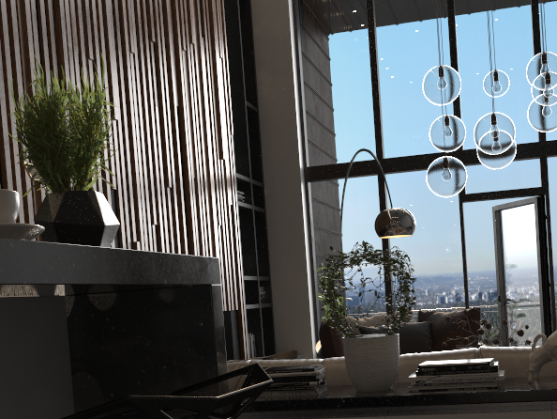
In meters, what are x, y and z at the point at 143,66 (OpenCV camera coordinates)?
(-0.94, -0.99, 6.06)

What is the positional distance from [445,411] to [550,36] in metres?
6.86

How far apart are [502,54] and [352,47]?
1.62m

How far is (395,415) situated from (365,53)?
274 inches

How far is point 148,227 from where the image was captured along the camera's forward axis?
5.82 metres

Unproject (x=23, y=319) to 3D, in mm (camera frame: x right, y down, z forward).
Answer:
(-441, 192, 1434)

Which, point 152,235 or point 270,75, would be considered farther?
point 270,75

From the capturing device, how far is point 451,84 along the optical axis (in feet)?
16.8

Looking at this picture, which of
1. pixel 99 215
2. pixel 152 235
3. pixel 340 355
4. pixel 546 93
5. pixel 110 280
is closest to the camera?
pixel 110 280

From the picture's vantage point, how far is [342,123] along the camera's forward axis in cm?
933

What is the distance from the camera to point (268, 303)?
8956 mm

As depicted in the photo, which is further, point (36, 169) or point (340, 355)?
point (340, 355)

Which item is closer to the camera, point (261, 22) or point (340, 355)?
point (340, 355)

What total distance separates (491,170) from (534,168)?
0.45 metres

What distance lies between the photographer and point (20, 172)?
438cm

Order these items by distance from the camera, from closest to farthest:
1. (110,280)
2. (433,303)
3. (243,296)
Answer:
(110,280), (243,296), (433,303)

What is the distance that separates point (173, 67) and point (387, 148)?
3.32m

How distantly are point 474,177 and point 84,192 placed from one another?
7.86 m

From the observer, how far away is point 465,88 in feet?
29.5

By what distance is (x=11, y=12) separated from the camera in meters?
4.51

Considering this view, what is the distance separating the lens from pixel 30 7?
4.73 m

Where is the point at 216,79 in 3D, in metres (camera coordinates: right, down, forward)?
(-0.54, -1.12, 7.51)

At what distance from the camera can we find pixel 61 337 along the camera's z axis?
5.05 ft
